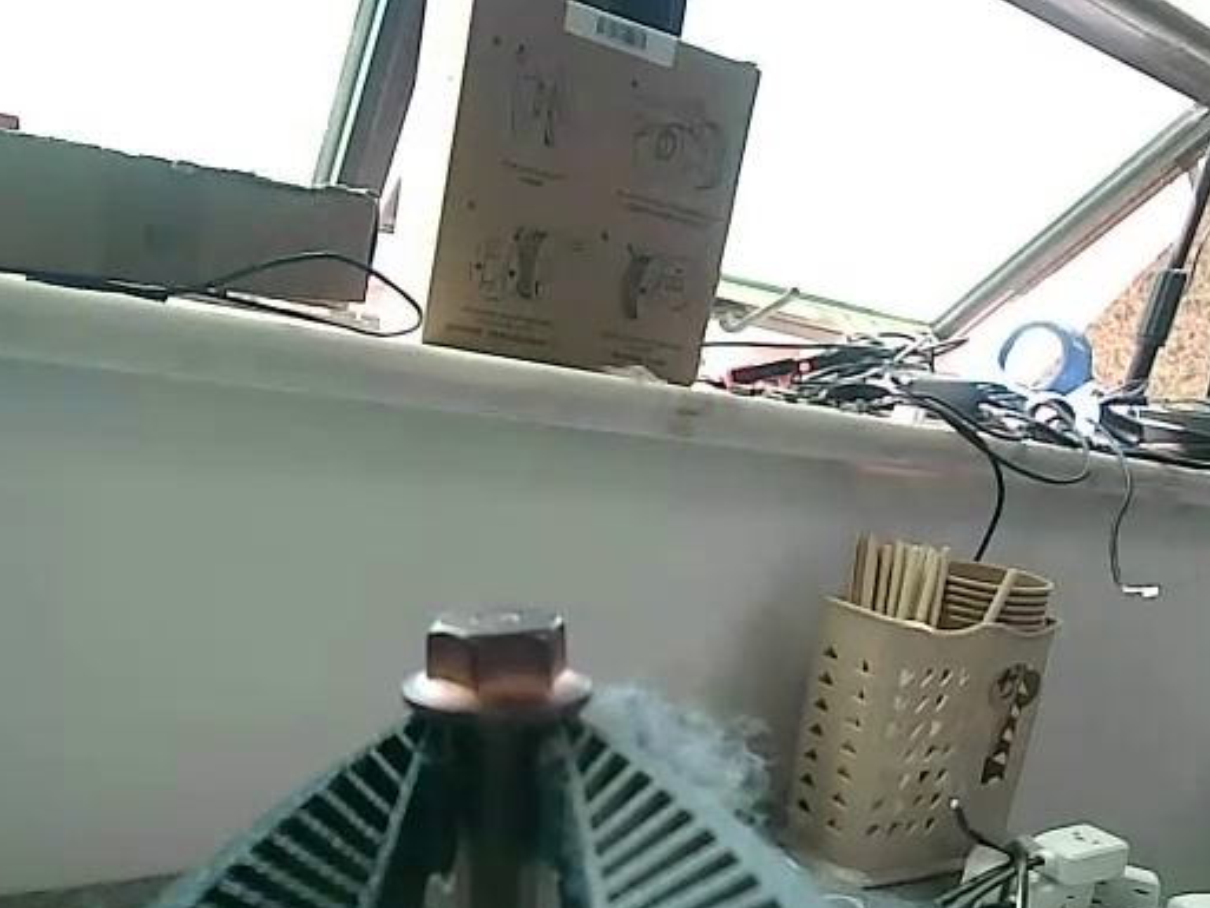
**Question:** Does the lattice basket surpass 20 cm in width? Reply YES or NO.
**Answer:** NO.

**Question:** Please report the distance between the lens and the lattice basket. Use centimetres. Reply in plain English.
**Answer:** Seen from the camera, the lattice basket lies at a depth of 61.7 cm.

